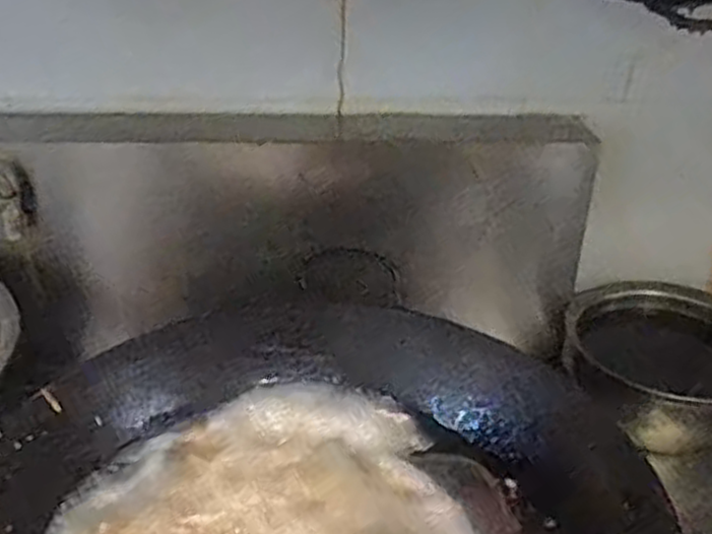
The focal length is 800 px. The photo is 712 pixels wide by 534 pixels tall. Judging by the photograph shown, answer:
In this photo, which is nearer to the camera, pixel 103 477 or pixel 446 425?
pixel 103 477

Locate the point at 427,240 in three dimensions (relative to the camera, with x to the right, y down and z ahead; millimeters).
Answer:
(115, -43, 1295)

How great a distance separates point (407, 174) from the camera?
1.227 metres

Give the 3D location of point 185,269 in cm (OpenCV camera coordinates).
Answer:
(-25.6, 0.4, 121.1)

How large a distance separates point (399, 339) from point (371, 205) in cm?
36.1

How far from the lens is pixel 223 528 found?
2.486ft

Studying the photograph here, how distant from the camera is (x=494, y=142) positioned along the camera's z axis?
1189mm

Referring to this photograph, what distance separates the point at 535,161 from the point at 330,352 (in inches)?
18.31

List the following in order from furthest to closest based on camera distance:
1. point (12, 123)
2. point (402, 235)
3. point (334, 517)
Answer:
point (402, 235) > point (12, 123) > point (334, 517)

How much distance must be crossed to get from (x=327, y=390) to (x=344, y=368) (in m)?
0.034

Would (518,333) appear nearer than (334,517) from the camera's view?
No

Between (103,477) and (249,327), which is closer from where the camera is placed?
(103,477)

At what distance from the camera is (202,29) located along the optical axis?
3.617 feet

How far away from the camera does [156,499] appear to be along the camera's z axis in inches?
30.91

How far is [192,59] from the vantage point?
1.125 m

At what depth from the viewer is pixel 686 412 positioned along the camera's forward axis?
1.102m

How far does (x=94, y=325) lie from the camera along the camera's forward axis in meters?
1.199

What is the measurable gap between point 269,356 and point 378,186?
39.3cm

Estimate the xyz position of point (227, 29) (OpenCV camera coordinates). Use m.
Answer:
(-0.177, -0.326, 1.107)

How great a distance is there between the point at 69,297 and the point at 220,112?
0.346 m

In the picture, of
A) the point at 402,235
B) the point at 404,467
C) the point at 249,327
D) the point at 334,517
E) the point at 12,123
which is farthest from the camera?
the point at 402,235

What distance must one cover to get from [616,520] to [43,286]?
80.2cm

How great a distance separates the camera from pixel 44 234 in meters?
1.126
